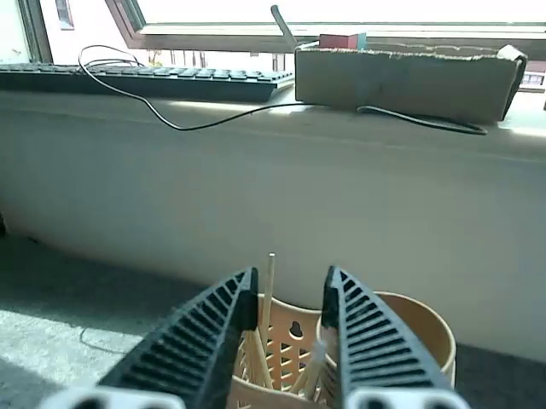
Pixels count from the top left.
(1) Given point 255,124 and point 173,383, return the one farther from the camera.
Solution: Point 255,124 lies farther out.
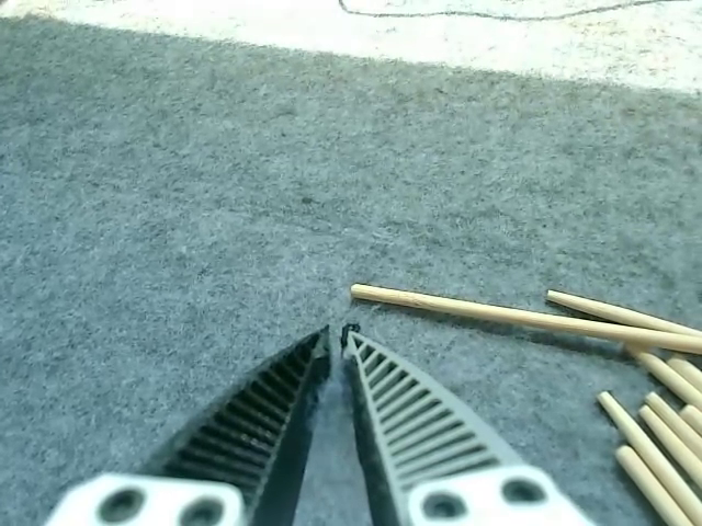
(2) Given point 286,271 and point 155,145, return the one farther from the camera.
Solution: Point 155,145 lies farther out.
